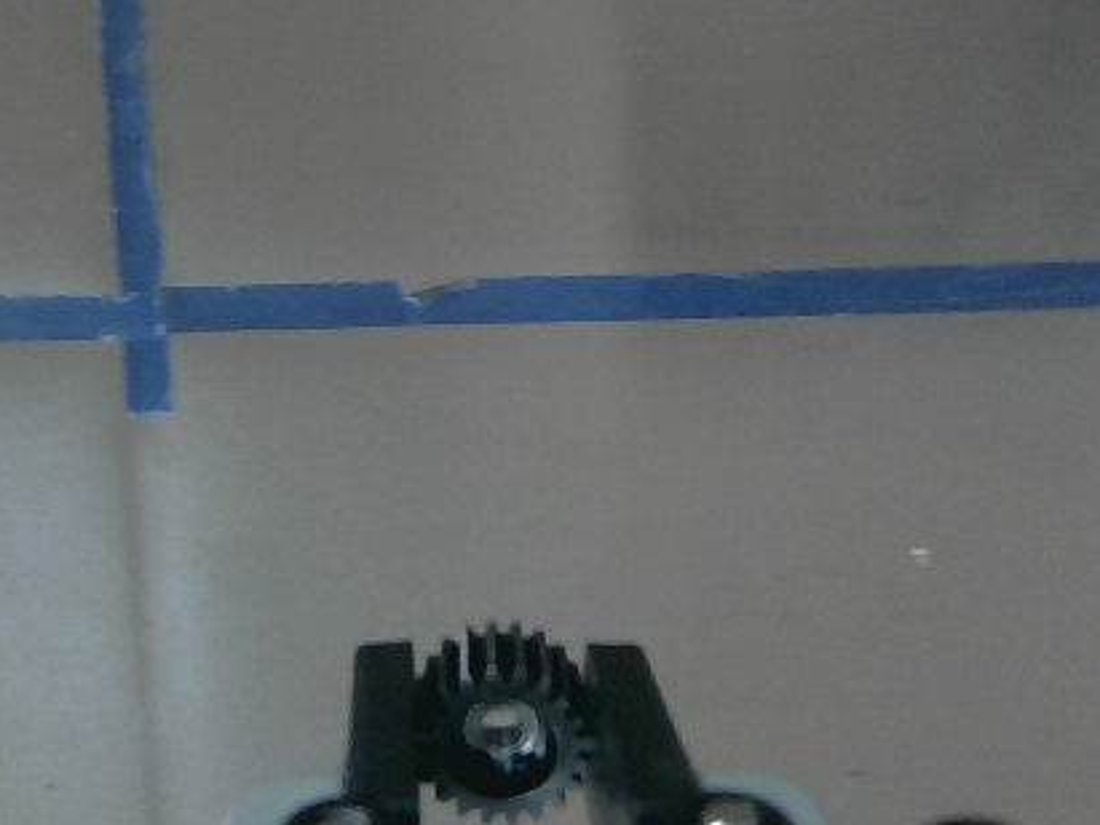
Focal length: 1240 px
the depth at the gear at (504,743)? A rough figure will do. 14 centimetres
Quick check: width of the gear at (504,743)? A rough figure will do. 2 centimetres
